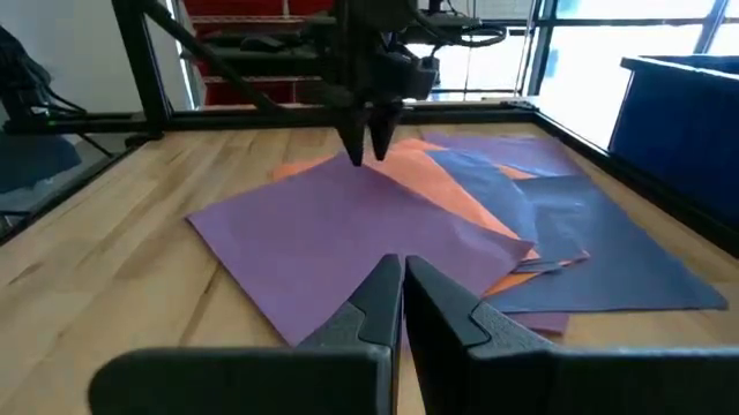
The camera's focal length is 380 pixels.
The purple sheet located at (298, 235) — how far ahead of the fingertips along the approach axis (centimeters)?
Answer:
26.4 cm from the fingertips.
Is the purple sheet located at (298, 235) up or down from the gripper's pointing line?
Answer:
Move down.
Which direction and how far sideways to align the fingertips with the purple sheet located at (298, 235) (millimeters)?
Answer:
That's 86 mm to the left.
